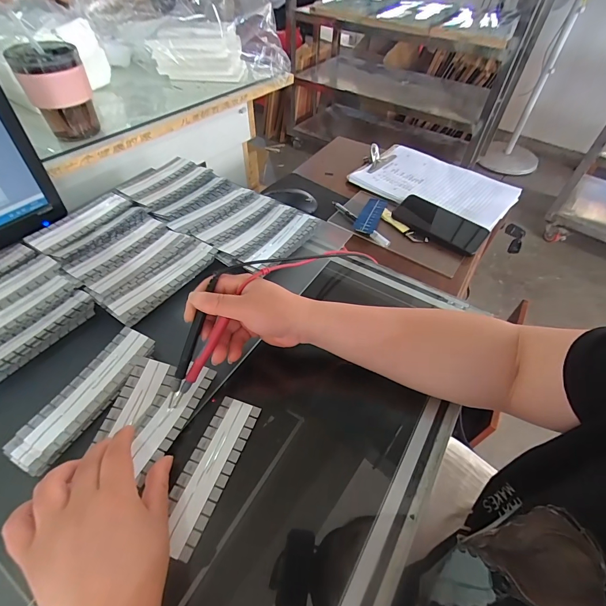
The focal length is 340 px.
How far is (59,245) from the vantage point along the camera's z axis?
0.45m

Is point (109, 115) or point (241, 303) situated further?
point (109, 115)

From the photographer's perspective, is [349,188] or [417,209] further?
[349,188]

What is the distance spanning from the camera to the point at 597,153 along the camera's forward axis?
165.7 centimetres

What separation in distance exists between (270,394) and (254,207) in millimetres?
617

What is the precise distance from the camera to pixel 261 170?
172.9 centimetres

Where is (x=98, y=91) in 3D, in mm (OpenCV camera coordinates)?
(-395, -409, 663)

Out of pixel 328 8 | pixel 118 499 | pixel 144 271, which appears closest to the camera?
pixel 118 499

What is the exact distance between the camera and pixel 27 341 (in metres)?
0.34

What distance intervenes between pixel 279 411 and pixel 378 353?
755mm

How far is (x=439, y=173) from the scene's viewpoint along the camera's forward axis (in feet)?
2.69

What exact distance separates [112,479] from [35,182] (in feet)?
1.33

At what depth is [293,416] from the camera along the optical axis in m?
1.01

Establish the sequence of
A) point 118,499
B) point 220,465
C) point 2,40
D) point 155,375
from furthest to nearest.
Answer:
point 2,40
point 155,375
point 220,465
point 118,499

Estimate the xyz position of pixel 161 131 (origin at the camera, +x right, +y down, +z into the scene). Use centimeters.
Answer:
(-24.3, -29.3, 58.7)

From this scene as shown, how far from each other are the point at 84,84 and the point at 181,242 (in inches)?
11.18

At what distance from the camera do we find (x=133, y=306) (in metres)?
0.38

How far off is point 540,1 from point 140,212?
241.3 cm

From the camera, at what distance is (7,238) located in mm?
459

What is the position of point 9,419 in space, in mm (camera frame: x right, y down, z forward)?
(-264, 105, 308)

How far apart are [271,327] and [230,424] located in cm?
10.0

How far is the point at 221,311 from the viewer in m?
0.31

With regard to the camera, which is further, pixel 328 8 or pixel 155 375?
pixel 328 8
